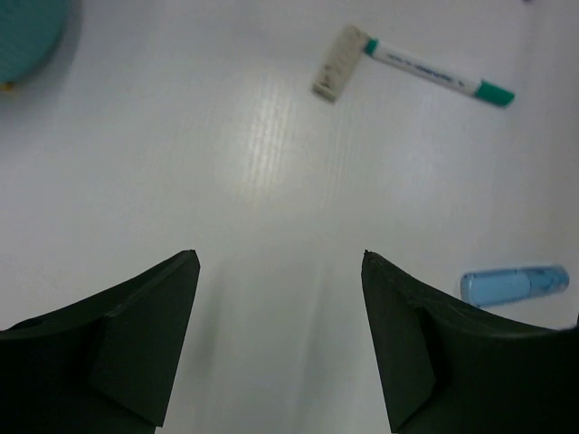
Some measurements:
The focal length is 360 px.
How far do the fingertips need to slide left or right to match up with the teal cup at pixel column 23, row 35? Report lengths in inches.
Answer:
left 6.2 inches
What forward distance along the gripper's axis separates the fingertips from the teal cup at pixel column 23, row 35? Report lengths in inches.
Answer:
approx. 5.6 inches
